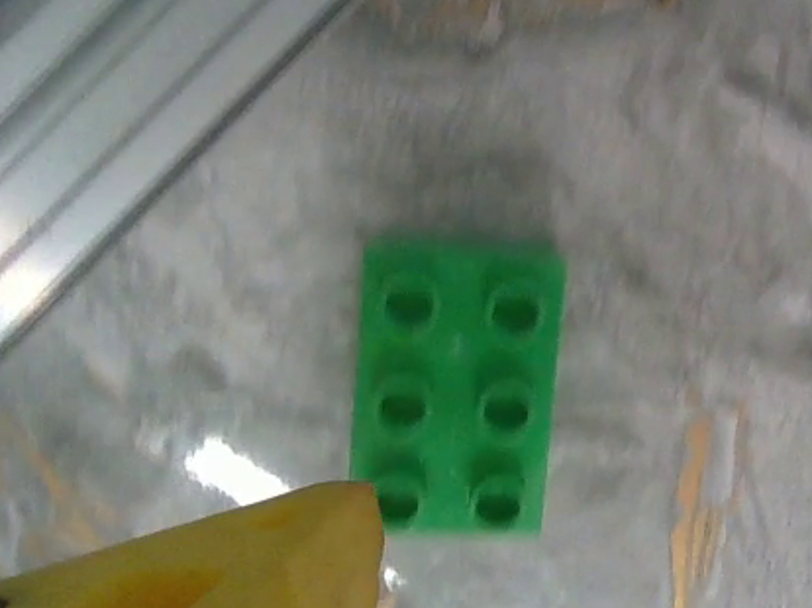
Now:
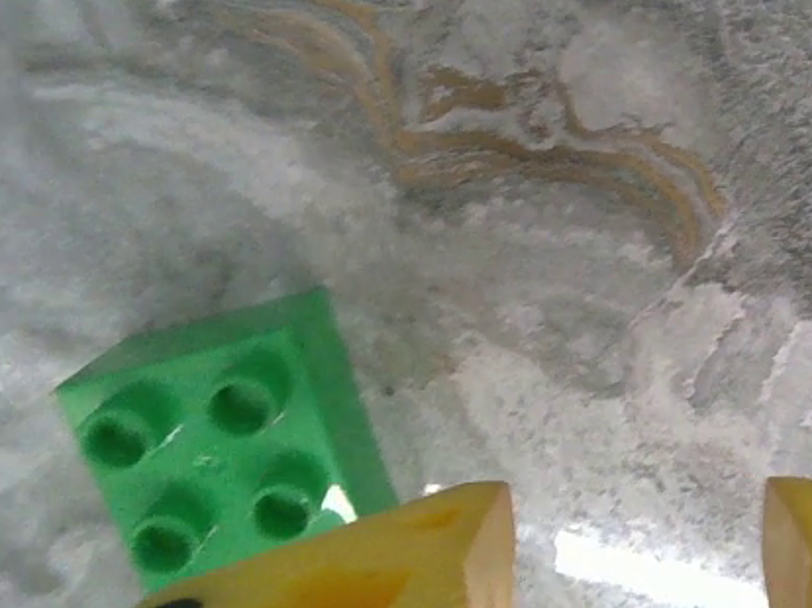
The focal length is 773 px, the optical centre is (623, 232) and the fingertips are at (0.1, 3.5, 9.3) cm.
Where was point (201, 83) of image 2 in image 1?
out of view
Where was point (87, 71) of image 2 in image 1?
[762, 96]
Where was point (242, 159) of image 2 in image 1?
out of view
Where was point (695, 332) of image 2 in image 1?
out of view
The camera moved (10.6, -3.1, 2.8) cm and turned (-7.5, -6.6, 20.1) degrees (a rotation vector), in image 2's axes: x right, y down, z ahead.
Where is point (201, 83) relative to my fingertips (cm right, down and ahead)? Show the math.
Same point in image 1: out of view, so can't triangulate
Estimated depth ~ 11.2 cm
Right of the camera = (x - centre x) * depth / focal length = (201 - 623) * 11.2 / 773 = -6.1 cm
Down from the camera = (y - centre y) * depth / focal length = (83 - 232) * 11.2 / 773 = -2.2 cm
From the fingertips = (right, down, depth) - fingertips = (-6.1, -2.2, 11.2) - (0.1, 3.5, 9.3) = (-6.2, -5.7, 1.9) cm
Between the fingers? no
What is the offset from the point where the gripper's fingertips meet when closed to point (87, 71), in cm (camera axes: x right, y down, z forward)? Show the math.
Same point in image 1: (762, 96)
Lens distortion: small
Corrected for the turn = (762, 96) rotated by (7.5, 6.6, -20.1) degrees = (784, -73)
Shift in x = 784 - 87 = 697 px
Pixels from centre = 784 - 623 = 161 px
Depth = (focal length * move right - pixels from centre * move ahead) / shift = (773 * 10.6 - 161 * 2.8) / 697 = (8193.8 - 450.8) / 697 = 7743 / 697 = 11.1 cm
Right of the camera = (x - centre x) * depth / focal length = (87 - 623) * 11.1 / 773 = -7.7 cm
Down from the camera = (y - centre y) * depth / focal length = (71 - 232) * 11.1 / 773 = -2.3 cm
From the fingertips = (right, down, depth) - fingertips = (-7.7, -2.3, 11.1) - (0.1, 3.5, 9.3) = (-7.8, -5.8, 1.8) cm
Between the fingers? no
